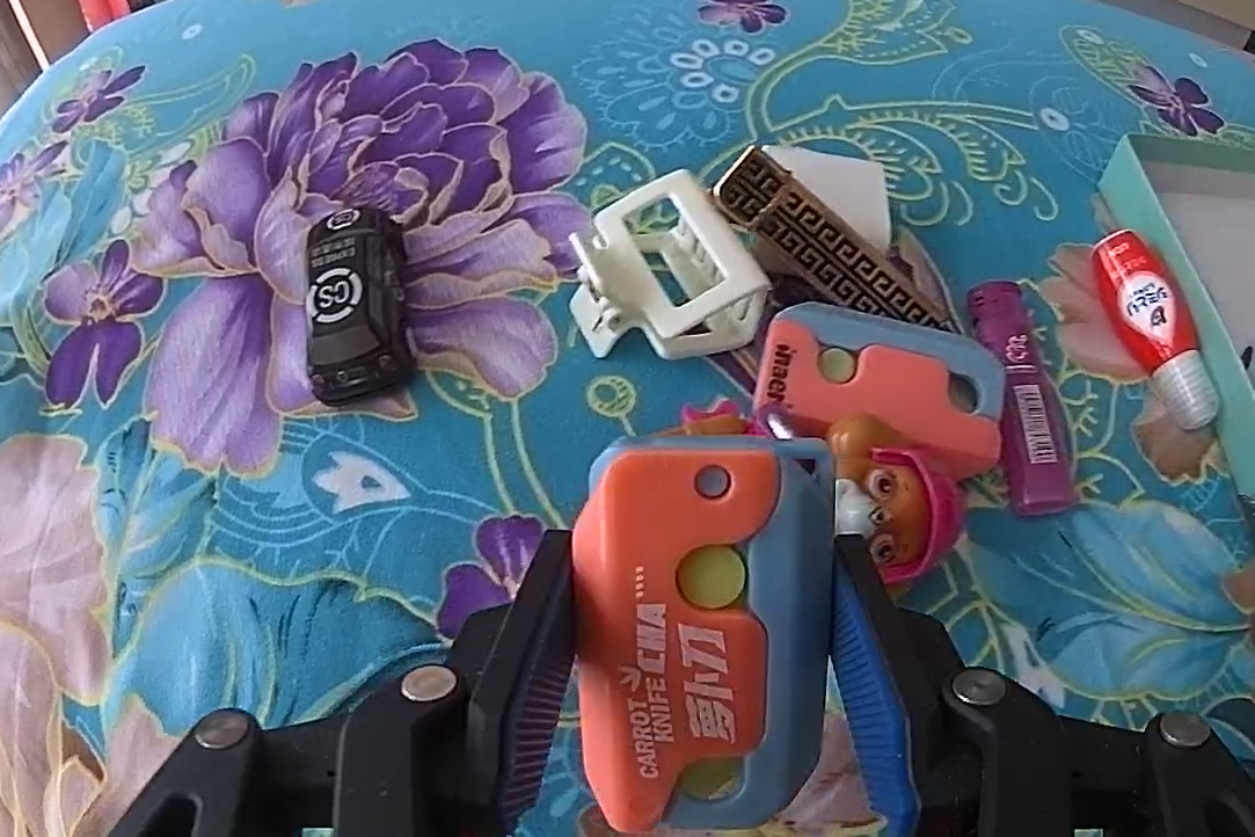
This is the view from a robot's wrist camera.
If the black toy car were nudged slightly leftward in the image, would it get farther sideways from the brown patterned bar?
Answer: Yes.
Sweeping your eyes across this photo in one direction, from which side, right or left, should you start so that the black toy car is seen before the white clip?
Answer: Left.
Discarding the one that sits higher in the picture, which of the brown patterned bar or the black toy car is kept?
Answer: The black toy car.
